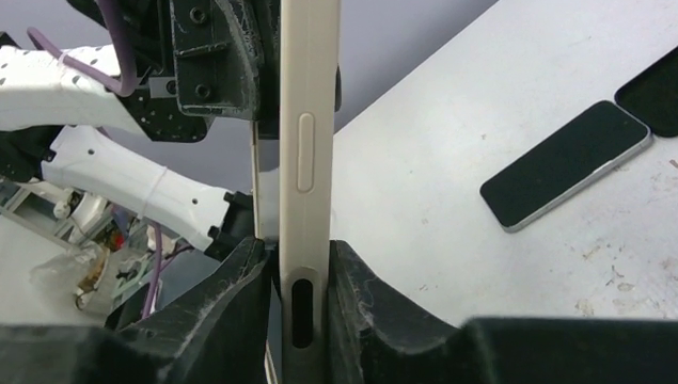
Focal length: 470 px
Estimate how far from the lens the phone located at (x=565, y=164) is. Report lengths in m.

0.448m

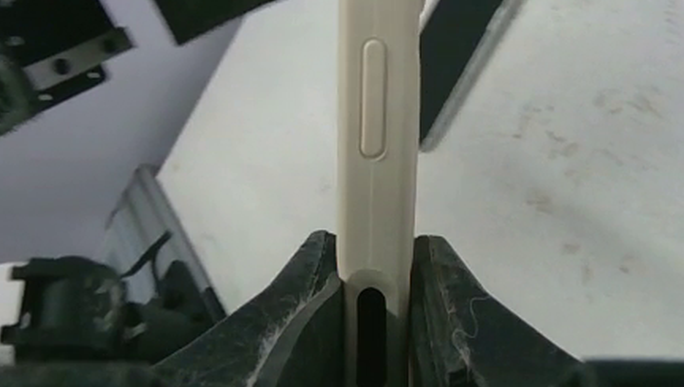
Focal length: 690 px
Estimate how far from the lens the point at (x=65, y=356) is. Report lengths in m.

0.496m

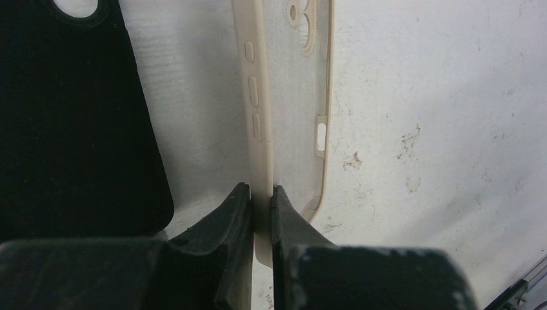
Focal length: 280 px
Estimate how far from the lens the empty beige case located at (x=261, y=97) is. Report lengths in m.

0.103m

